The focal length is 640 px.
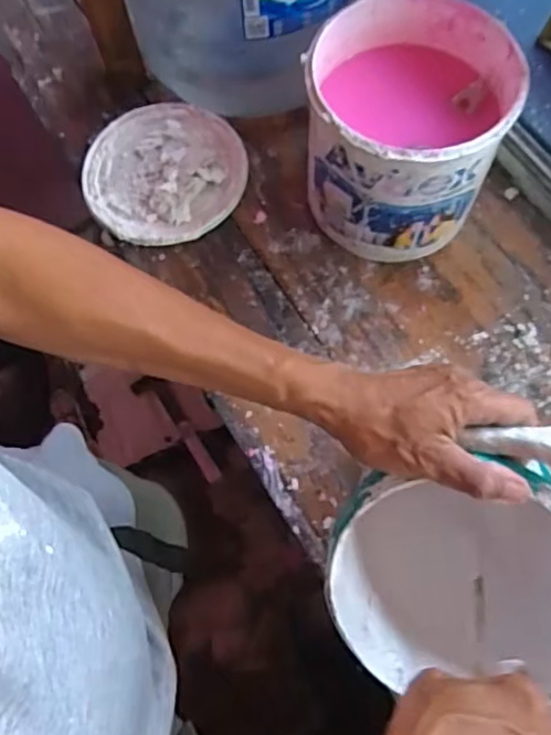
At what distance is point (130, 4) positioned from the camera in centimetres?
61.9

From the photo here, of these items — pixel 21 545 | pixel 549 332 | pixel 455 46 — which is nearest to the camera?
pixel 21 545

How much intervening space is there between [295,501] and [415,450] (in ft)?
0.82

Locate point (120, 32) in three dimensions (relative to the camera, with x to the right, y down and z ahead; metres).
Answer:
(-0.170, -0.370, 0.670)

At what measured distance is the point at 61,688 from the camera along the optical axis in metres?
0.29

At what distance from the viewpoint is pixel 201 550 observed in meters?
1.33

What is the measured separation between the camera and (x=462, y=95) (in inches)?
22.83

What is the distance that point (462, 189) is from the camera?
0.56 meters

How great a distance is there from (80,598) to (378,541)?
29.2 cm

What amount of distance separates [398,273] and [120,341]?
15.21 inches

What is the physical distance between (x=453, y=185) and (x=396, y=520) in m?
0.29

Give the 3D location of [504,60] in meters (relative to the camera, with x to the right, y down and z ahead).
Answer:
(0.204, -0.275, 0.545)

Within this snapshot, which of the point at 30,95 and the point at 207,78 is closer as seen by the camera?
the point at 207,78

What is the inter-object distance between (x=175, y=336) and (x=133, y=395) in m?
1.06

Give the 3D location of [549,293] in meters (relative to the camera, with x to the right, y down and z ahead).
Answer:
(0.283, -0.080, 0.658)

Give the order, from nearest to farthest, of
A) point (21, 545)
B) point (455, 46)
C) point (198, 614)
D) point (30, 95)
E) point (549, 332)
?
point (21, 545) → point (455, 46) → point (549, 332) → point (30, 95) → point (198, 614)

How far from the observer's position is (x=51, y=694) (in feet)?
0.93

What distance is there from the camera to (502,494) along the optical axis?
36.7cm

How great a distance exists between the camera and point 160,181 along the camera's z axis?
0.70 m

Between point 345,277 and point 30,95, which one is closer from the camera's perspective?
point 345,277

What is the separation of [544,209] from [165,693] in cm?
56.7

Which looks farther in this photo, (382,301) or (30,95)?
(30,95)

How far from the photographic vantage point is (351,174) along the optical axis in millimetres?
548
